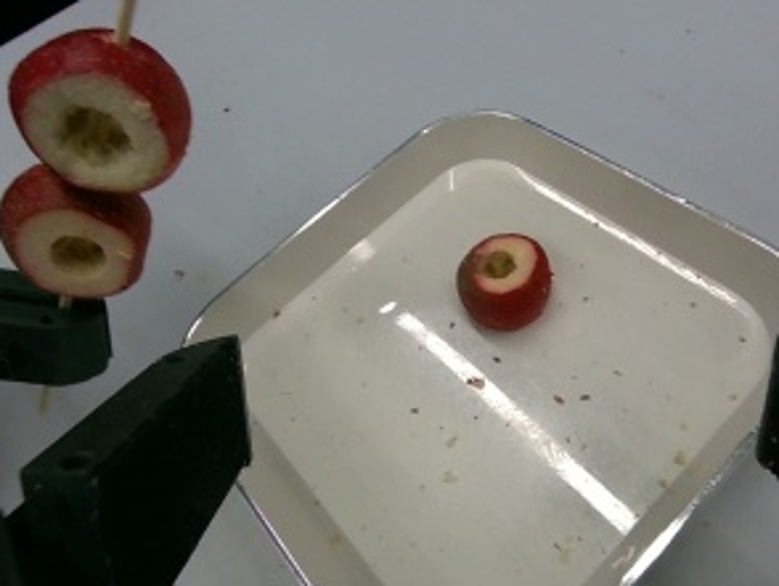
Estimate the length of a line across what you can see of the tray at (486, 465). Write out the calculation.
Real size ≈ 15.1 cm
Edge pixels: (306, 583), (640, 181)
Apparent size = sqrt((640 - 306)^2 + (583 - 181)^2) = 523 px
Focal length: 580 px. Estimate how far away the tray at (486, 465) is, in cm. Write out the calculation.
Depth = focal length * real size / apparent size = 580 * 15.1 / 523 = 16.7 cm
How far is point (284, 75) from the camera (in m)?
0.292
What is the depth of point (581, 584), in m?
0.141
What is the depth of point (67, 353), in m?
0.145
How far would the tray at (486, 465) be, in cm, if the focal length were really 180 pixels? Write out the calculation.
Depth = focal length * real size / apparent size = 180 * 15.1 / 523 = 5.2 cm
